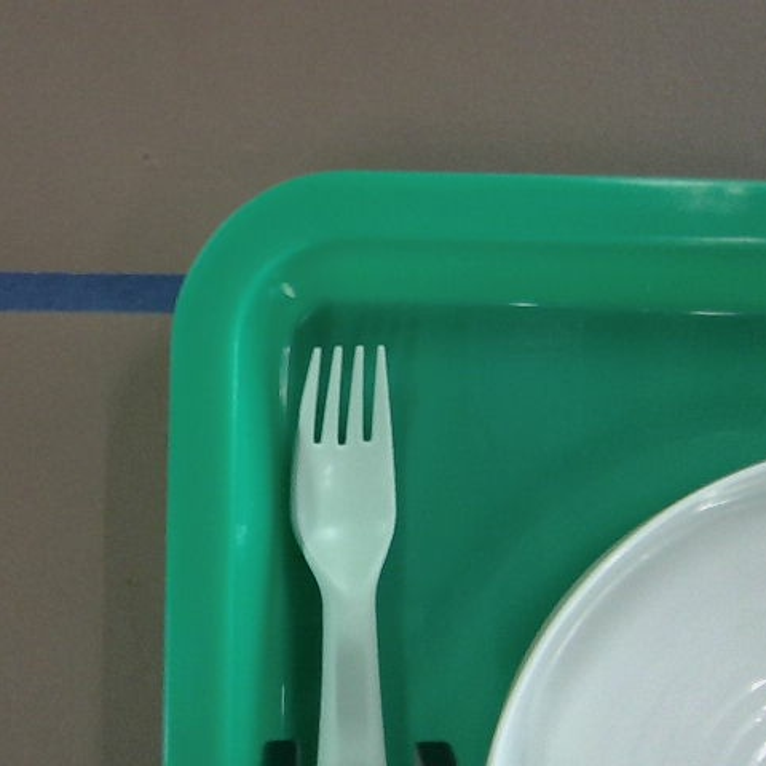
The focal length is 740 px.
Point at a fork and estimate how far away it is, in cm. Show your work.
Position in the image: (345, 525)
Opposite edges: (304, 556), (386, 556)
Span in pixels = 386 - 304 = 82 px
True span: about 1.9 cm
Distance from the camera = focal length * true span / span in pixels = 740 * 1.9 / 82 = 17.1 cm
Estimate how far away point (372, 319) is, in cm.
18.5
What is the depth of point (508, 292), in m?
0.179
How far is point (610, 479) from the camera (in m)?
0.187
